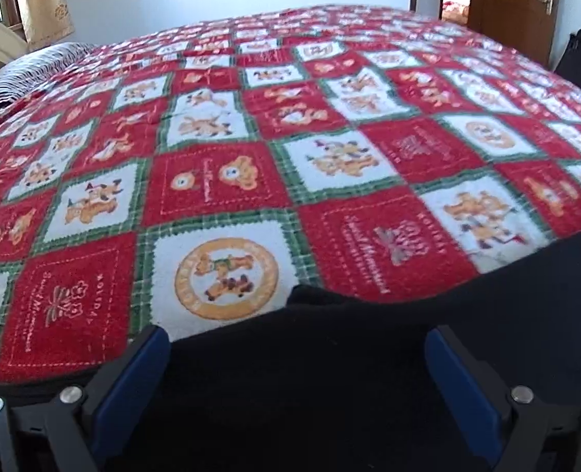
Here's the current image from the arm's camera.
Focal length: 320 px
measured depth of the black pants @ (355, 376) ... 10.1 cm
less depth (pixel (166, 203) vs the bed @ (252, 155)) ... Pixel (166, 203)
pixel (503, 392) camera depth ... 6.1 cm
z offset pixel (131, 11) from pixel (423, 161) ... 128.1 cm
